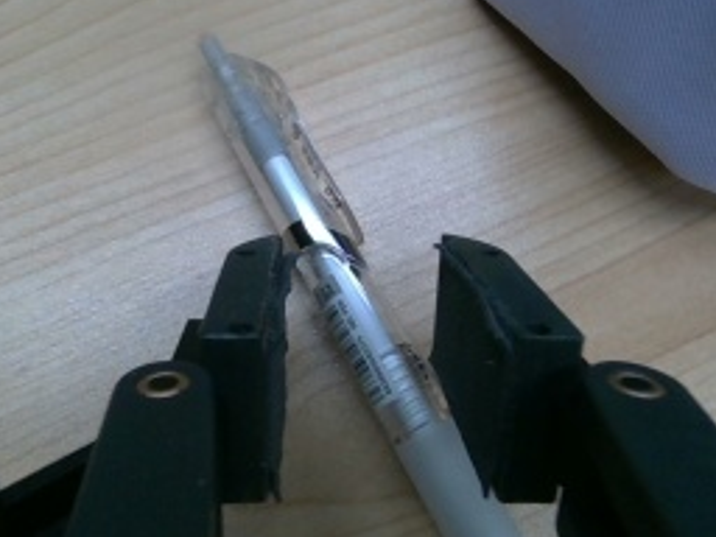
* **the spot at 57,395 ↔ the silver pen located at 325,281 distance:** 5.4cm
* **the silver pen located at 325,281 camera depth:** 9.6cm
* **the spot at 26,144 depth from viewpoint:** 12.6cm
* **camera proximity the spot at 345,230 vs the spot at 496,71:** the spot at 345,230
